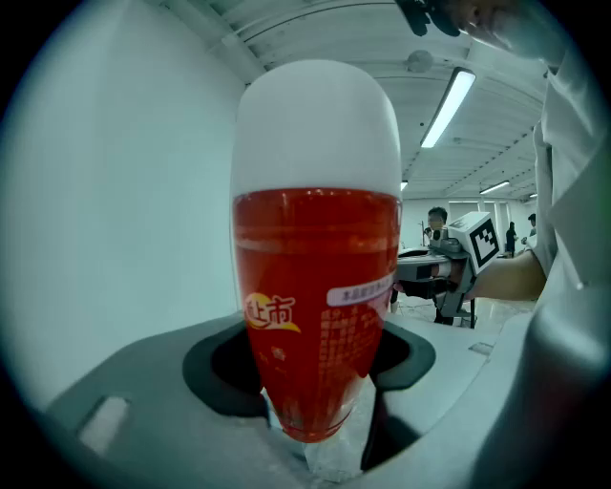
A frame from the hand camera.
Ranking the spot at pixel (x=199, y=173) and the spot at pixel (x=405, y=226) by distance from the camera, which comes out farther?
the spot at pixel (x=405, y=226)
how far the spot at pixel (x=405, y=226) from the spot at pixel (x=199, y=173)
4502 mm
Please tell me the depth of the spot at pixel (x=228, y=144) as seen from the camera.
726 mm
